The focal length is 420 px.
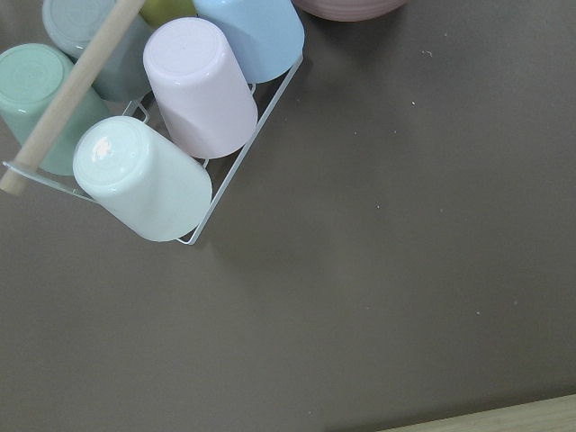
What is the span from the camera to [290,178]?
42.0 cm

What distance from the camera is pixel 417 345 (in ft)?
1.276

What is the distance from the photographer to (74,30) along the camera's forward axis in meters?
0.287

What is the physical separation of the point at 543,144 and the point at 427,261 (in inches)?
6.31

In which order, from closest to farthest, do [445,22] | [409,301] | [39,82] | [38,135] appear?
[38,135] < [39,82] < [409,301] < [445,22]

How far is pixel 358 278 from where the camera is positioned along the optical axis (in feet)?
1.316

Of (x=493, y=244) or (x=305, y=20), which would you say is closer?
(x=493, y=244)

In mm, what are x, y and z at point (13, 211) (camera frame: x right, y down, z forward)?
(-290, -8, 439)

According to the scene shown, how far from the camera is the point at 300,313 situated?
0.401m

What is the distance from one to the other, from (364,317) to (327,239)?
0.267 feet

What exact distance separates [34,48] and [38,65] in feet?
0.045

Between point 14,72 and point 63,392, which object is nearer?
point 14,72

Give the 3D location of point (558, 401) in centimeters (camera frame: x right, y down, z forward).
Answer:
(23.4, 15.9, 36.1)

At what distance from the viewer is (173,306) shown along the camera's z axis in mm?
412

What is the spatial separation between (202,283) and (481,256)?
10.59 inches

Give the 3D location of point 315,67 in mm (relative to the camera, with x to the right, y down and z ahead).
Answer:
(28, -157, 433)

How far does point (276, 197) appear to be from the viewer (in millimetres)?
418

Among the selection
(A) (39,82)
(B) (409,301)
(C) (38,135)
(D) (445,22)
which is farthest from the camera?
(D) (445,22)

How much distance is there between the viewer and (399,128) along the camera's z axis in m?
0.418

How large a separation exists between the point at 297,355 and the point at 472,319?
0.166 meters

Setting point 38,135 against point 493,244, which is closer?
point 38,135

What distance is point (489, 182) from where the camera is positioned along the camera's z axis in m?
0.404

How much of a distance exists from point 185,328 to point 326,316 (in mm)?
137
